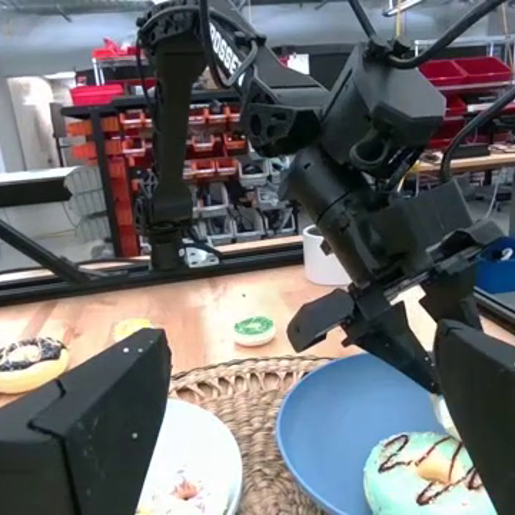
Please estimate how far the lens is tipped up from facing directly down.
75°

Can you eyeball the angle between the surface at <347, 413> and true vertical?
69°

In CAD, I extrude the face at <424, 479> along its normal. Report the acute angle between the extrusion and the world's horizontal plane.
87°

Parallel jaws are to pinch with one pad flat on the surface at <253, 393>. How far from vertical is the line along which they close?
1°

